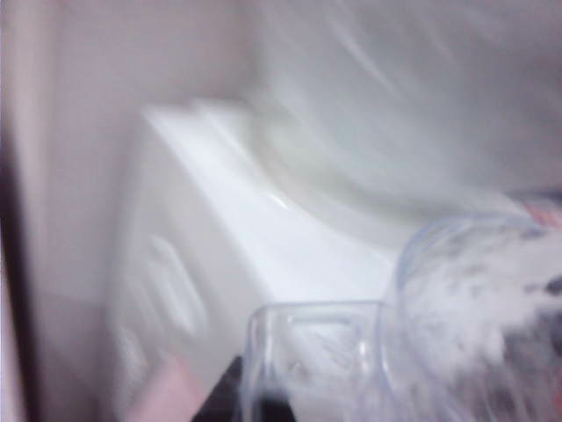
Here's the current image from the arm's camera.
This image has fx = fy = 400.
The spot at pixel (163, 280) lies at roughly 12.8 in from the camera.
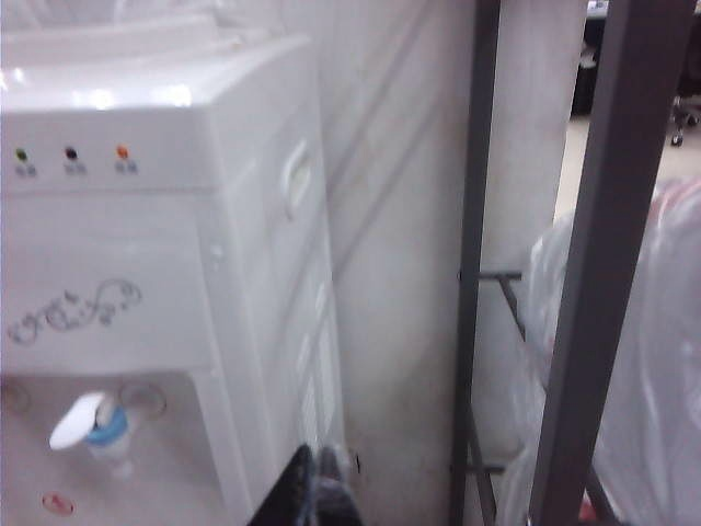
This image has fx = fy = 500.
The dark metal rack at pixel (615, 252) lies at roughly 7.4 in from the camera.
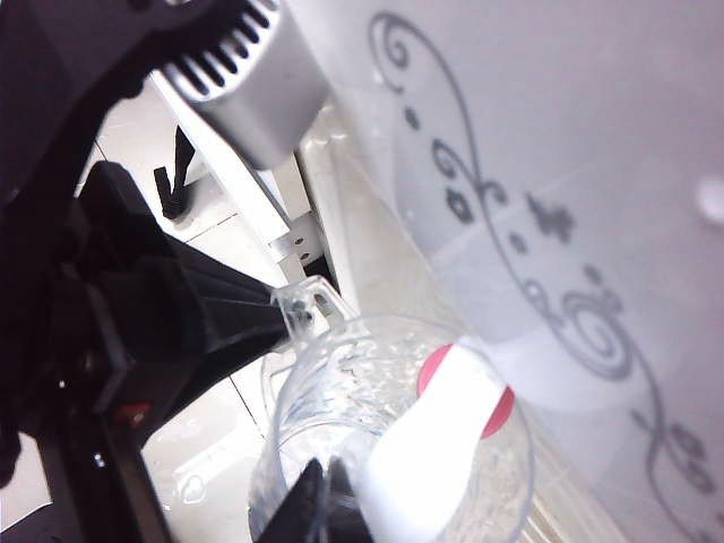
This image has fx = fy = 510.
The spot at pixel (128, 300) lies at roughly 4.6 in from the camera.
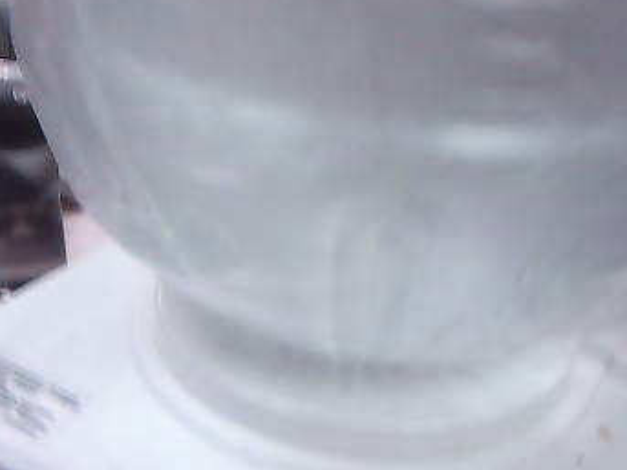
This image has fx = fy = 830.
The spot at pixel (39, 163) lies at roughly 29.0 in from the camera.
